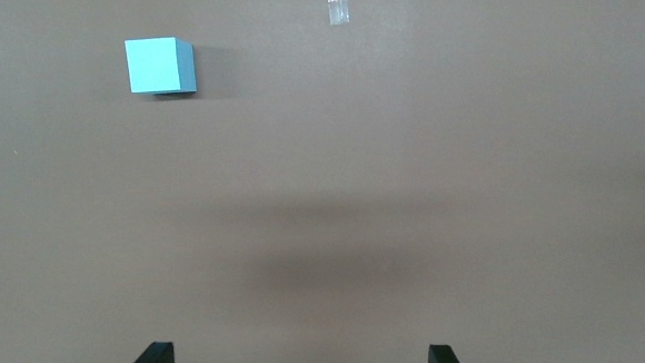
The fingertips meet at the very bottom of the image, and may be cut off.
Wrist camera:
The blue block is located 0.436 m from the end effector's fingertips.
